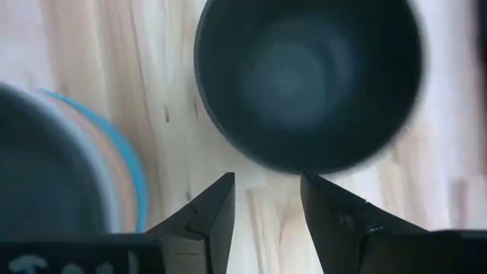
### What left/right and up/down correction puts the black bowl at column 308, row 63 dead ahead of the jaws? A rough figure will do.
Shift it 45 mm right and 41 mm up.

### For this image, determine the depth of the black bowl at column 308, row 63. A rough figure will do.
About 212 mm from the camera.

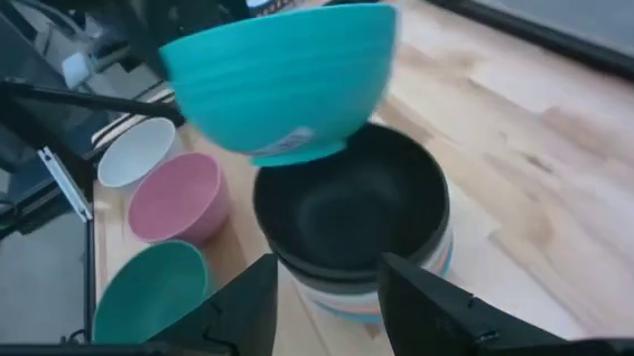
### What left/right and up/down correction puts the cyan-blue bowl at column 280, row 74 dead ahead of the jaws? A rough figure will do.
Shift it 16 mm left and 53 mm up.

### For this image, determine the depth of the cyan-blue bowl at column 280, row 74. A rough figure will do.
About 170 mm from the camera.

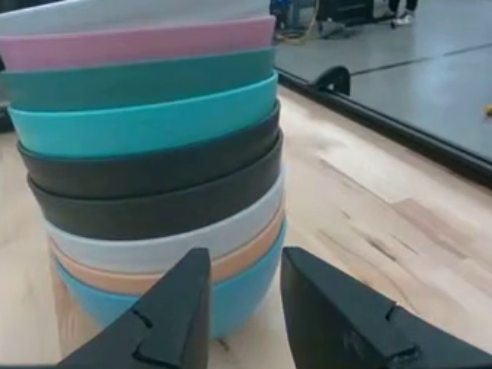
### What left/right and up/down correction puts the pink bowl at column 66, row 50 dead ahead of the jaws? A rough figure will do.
Shift it 66 mm left and 38 mm up.

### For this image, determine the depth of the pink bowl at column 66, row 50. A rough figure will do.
About 197 mm from the camera.

